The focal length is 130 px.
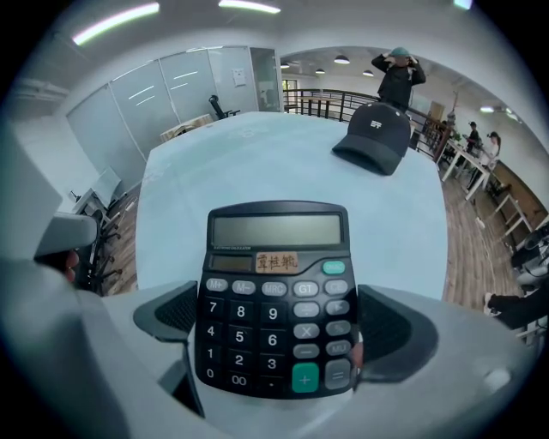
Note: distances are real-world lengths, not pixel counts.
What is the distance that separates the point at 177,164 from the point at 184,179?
0.135 m

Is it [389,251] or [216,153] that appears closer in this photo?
[389,251]

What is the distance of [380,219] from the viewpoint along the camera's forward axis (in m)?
0.139

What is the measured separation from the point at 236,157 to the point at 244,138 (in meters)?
0.147

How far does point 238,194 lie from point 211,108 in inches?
145.44

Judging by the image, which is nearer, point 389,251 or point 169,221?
point 389,251

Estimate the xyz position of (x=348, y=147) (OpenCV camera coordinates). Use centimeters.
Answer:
(14.4, -14.5, 21.5)

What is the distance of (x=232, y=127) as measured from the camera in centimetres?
51.3

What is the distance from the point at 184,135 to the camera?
0.594 metres

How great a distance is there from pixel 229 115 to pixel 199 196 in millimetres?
3712

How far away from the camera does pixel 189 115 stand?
2.070 meters

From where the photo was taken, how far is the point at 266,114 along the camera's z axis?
667 millimetres

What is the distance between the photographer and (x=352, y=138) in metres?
0.229

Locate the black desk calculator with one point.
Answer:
(272,291)

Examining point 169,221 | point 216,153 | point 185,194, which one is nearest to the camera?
point 169,221

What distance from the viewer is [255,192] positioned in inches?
7.41

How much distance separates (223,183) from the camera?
21.1 centimetres

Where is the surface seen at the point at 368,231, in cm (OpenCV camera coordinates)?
(10.8, 1.1, 13.2)
